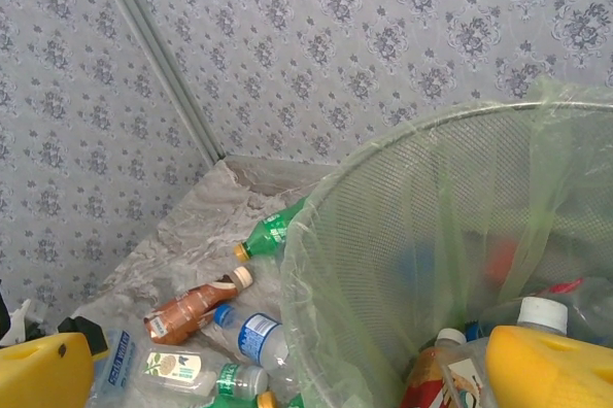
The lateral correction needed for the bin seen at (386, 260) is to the right.
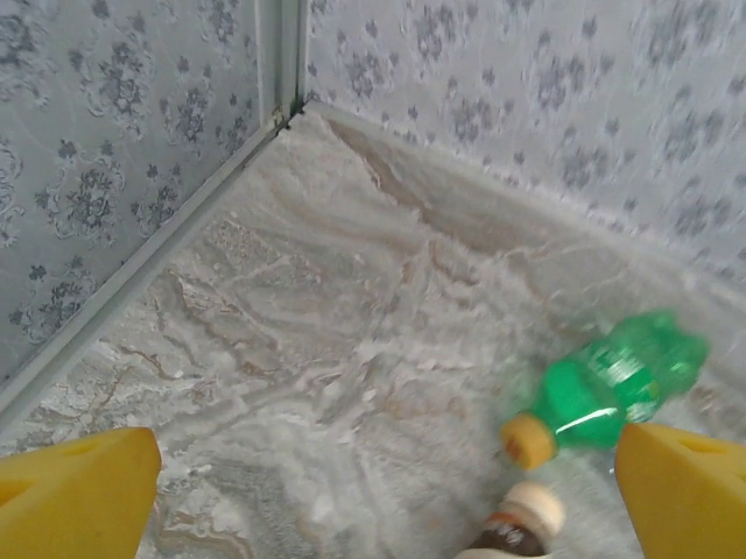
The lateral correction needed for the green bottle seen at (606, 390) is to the right.
